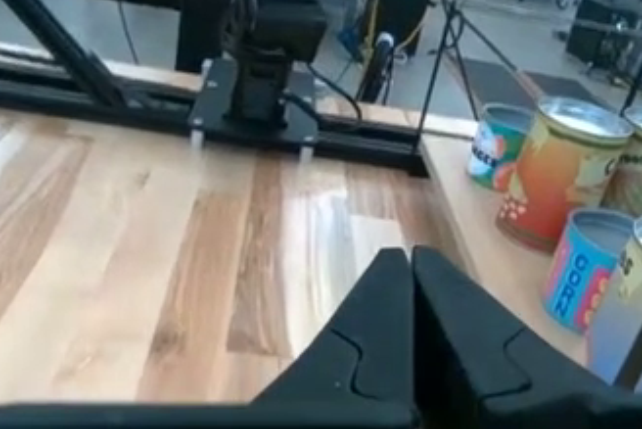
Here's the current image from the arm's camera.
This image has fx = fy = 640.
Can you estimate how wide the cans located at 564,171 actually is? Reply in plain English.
It measures about 2.4 inches.
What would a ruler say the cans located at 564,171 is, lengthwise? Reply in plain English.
Probably 4.4 inches.
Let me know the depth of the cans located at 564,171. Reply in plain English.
I'd say 17.3 inches.
